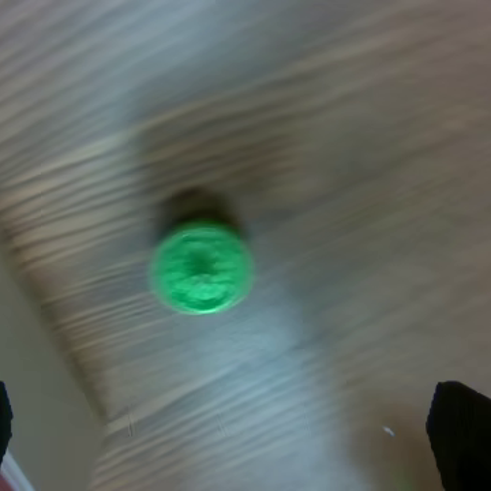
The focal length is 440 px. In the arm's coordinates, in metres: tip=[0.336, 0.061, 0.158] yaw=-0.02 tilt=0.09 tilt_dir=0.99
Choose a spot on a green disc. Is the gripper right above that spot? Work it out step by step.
Green disc: at (202, 263)
Where the gripper would land: (198, 205)
Error right in the image ≈ 0.002 m
Error up in the image ≈ -0.026 m
Image right, in the arm's axes = (cos(yaw), sin(yaw)) = (cos(-0.02), sin(-0.02)) = (1.000, -0.020)
Image up, in the arm's axes = (-sin(yaw), cos(yaw)) = (0.020, 1.000)
Move = error right · image right + error up · image up = 0.002 · (1.000, -0.020) + (-0.026) · (0.020, 1.000) = (0.001, -0.026) m
New position = tip + move = (0.336, 0.061) + (0.001, -0.026) = (0.337, 0.035) m
Distance to move = √(0.001² + (-0.026)²) = 0.026 m
Lined up (within 0.02 m)? 0.026 ≥ 0.02, so no
